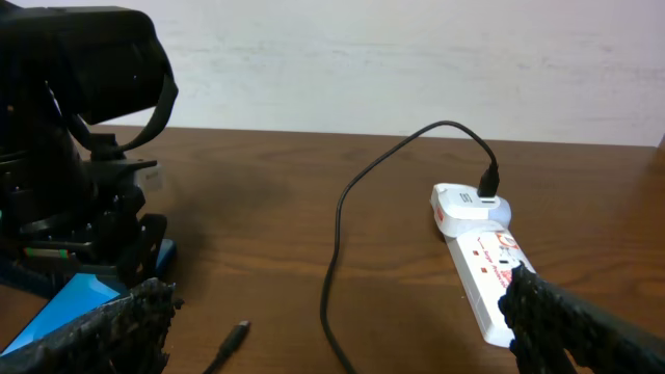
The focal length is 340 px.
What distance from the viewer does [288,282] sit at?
313 millimetres

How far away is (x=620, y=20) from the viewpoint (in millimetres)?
500

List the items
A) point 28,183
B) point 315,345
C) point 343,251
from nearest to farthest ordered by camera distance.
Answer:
point 28,183 < point 315,345 < point 343,251

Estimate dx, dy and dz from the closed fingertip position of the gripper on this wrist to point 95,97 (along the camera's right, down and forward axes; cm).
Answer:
(-14.2, -8.8, 10.8)

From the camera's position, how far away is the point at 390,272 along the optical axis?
0.325m

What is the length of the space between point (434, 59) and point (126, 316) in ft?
1.855

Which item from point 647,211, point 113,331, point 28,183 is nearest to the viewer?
point 113,331

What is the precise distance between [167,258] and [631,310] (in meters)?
0.421

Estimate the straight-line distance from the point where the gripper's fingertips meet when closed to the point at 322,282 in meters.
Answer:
0.226

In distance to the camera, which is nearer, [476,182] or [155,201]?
[155,201]

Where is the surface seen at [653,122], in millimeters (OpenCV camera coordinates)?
(558, -109, 577)

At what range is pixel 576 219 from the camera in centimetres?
40.1

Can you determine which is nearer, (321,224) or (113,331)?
(113,331)

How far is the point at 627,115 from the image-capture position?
0.573 m

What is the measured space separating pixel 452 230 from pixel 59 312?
1.110ft

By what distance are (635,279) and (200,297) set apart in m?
0.407

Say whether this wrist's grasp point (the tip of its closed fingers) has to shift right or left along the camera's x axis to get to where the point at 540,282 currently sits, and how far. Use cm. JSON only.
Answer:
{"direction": "right", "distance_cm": 5.2}

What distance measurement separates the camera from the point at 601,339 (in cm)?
6.2

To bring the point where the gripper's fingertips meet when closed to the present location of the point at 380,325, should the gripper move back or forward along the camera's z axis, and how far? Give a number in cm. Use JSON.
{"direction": "forward", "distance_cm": 18.0}

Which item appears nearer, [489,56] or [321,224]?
[321,224]

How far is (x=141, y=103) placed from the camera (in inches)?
8.94

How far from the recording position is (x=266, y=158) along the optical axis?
0.527m

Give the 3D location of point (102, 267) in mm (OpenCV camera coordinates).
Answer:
(-148, 54, 218)

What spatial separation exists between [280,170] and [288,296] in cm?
23.3

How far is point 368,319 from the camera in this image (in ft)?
0.917

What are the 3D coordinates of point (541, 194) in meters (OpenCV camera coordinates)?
(0.284, 0.013, 0.448)

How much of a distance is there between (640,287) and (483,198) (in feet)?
0.519
